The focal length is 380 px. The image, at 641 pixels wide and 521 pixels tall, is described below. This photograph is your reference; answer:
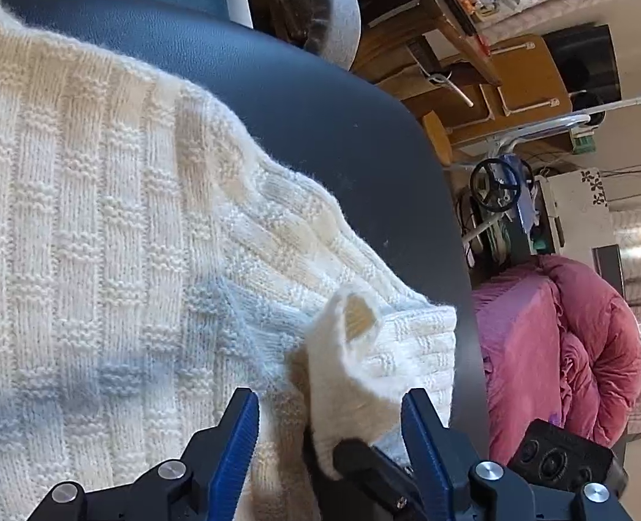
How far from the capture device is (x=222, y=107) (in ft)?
0.60

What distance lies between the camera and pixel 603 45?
136.7 centimetres

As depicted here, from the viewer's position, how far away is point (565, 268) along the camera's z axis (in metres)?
1.49

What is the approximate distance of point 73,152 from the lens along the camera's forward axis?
0.13 metres

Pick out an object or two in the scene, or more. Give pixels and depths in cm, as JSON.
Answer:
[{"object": "dark table", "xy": [334, 114], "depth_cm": 30.1}, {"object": "white sweater", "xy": [27, 236], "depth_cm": 10.9}]

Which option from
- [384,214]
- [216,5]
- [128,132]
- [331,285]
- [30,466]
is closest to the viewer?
[30,466]

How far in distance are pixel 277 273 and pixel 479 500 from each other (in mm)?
152

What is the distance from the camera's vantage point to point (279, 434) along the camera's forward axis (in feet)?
0.57

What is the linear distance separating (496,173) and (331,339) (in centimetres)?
130.0

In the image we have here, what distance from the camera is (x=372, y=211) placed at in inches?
12.18

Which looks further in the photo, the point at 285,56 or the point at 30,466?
the point at 285,56

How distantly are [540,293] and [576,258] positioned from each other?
4.170 ft

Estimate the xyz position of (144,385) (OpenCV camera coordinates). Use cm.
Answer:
(-7.2, 4.9, 13.4)

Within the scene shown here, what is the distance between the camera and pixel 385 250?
31.1 cm

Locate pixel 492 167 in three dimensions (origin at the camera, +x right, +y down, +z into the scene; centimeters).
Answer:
(62.5, -35.7, 125.1)

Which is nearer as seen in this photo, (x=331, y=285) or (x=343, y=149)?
(x=331, y=285)

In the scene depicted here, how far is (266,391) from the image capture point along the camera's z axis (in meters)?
0.17

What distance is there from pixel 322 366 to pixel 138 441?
0.09 m
